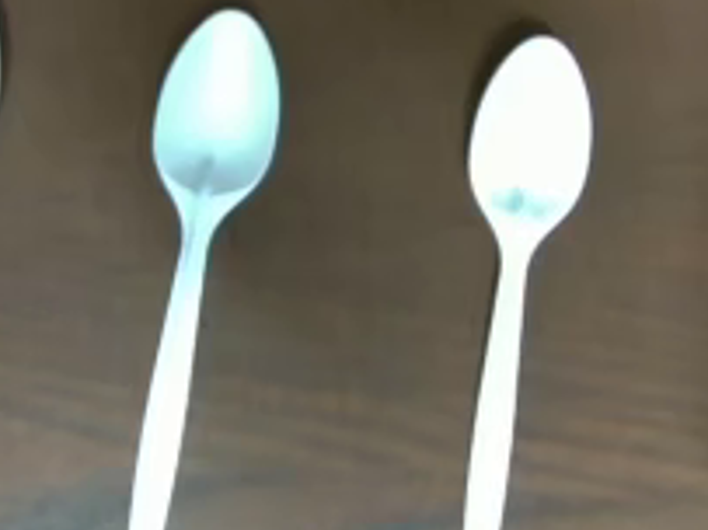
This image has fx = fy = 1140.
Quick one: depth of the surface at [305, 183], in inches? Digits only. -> 14.0
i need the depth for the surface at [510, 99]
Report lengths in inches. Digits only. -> 13.9
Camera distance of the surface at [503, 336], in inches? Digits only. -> 14.0
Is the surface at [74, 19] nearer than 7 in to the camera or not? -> no
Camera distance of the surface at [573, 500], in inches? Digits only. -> 13.9
